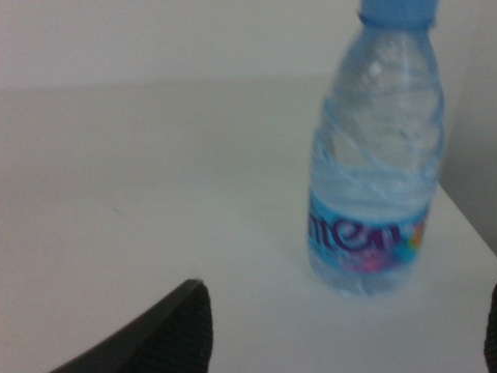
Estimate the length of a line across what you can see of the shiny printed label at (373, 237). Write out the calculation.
Physical span ≈ 6.1 cm
Opposite edges: (308, 229), (420, 243)
Apparent span = sqrt((420 - 308)^2 + (243 - 229)^2) = 113 px
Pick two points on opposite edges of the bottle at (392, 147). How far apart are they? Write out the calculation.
Physical span ≈ 6.3 cm
Opposite edges: (313, 137), (441, 154)
Apparent span = sqrt((441 - 313)^2 + (154 - 137)^2) = 129 px
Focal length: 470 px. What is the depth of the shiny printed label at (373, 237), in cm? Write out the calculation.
Distance from the camera = focal length * physical span / apparent span = 470 * 6.1 / 113 = 25.4 cm
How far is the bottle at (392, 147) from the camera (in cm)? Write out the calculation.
Distance from the camera = focal length * physical span / apparent span = 470 * 6.3 / 129 = 23.0 cm
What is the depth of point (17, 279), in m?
0.269
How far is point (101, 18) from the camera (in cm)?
45.1
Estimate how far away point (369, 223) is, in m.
0.233
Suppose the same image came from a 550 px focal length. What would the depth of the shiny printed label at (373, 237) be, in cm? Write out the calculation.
Distance from the camera = focal length * physical span / apparent span = 550 * 6.1 / 113 = 29.7 cm
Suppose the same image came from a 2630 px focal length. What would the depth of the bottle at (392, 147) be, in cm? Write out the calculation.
Distance from the camera = focal length * physical span / apparent span = 2630 * 6.3 / 129 = 128.4 cm
